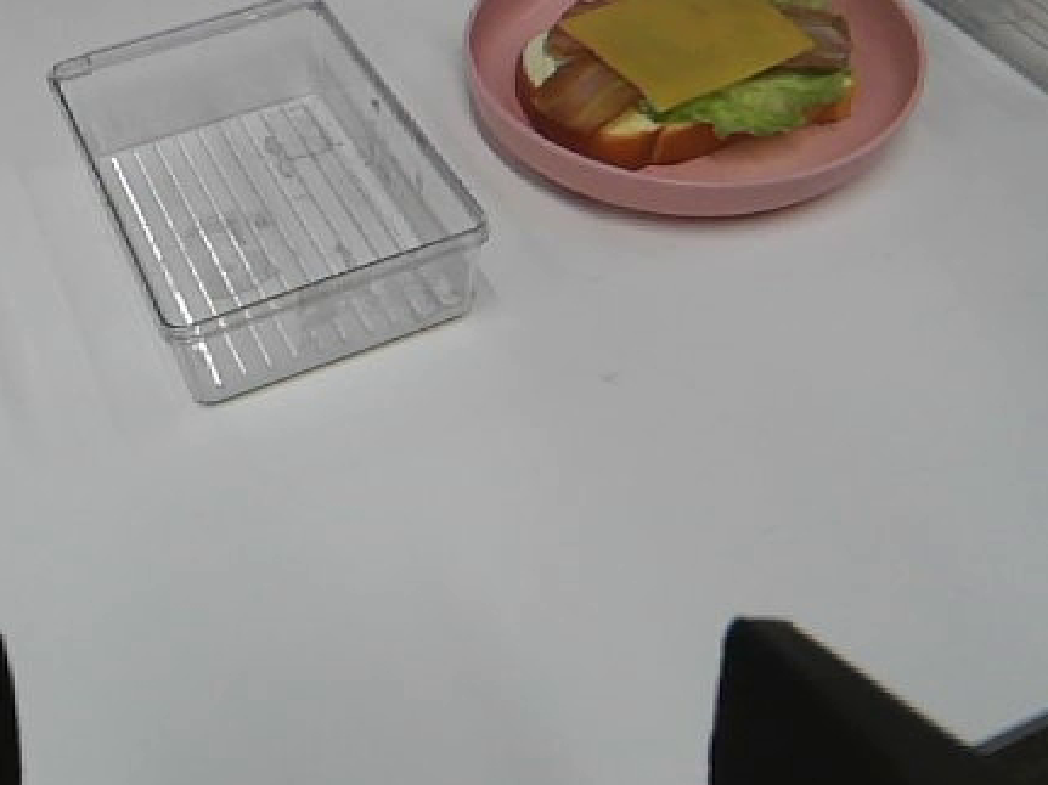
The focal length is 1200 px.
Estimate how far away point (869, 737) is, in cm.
9.3
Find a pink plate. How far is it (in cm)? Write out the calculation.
Pixel: (757, 173)
Edges: (470, 69), (922, 69)
Apparent size = 922 - 470 = 452 px
Real size ≈ 20.3 cm
Distance from the camera = focal length · real size / apparent size = 1200 · 20.3 / 452 = 53.9 cm
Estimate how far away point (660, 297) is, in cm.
49.7
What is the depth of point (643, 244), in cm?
51.9
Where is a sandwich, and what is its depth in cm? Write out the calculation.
Pixel: (665, 71)
Edges: (523, 109), (846, 25)
Apparent size = √((846 - 523)² + (109 - 25)²) = 334 px
Real size ≈ 15.4 cm
Distance from the camera = focal length · real size / apparent size = 1200 · 15.4 / 334 = 55.3 cm
